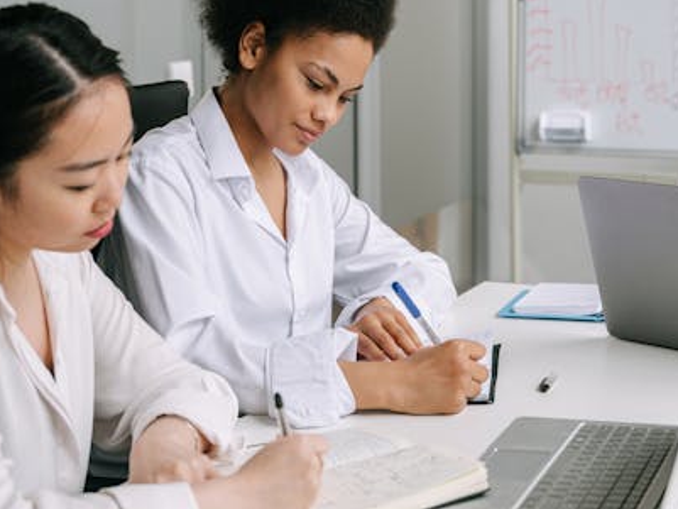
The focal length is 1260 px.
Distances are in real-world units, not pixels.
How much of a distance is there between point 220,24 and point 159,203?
338mm

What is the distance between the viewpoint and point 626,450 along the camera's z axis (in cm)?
129

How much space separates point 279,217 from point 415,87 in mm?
2278

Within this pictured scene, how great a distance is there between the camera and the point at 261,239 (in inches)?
70.5

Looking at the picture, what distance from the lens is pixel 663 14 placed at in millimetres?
3485

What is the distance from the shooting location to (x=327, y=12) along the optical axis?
1723 mm

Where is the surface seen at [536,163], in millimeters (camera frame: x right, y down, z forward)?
(590, -273, 3748)

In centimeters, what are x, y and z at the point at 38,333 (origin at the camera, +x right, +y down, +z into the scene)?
(-30, 8, 126)

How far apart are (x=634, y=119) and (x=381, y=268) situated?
1.76 metres

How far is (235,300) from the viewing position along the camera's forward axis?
1.79m

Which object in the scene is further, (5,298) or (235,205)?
(235,205)

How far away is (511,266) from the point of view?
3830 mm

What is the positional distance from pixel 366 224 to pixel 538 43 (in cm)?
180

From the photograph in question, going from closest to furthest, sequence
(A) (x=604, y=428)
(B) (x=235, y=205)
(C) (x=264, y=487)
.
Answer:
(C) (x=264, y=487) → (A) (x=604, y=428) → (B) (x=235, y=205)

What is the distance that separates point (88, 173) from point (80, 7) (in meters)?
1.40

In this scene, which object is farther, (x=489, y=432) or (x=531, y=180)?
(x=531, y=180)

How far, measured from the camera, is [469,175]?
161 inches

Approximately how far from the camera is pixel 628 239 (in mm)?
1708

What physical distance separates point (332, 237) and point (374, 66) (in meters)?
2.09

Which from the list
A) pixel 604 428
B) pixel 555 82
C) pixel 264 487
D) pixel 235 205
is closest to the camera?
pixel 264 487

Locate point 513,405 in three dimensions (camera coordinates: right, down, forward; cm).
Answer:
(21, 18, 150)

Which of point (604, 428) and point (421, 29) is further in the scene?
point (421, 29)

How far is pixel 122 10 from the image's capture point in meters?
2.65
